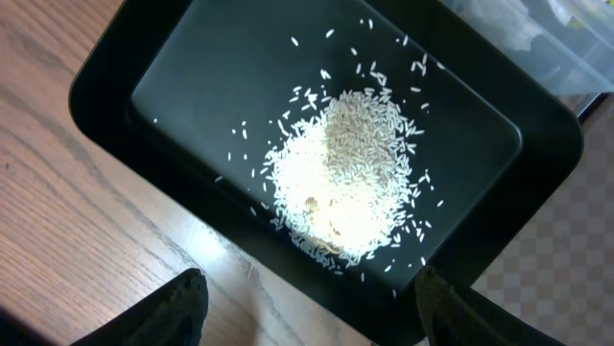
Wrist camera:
<question>Report the depth value at the black tray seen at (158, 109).</question>
<answer>22.3 cm</answer>
<question>In the wrist view, how should the gripper be shifted to sit in line with the black tray?</question>
<answer>Left by 10.8 cm, up by 1.6 cm</answer>
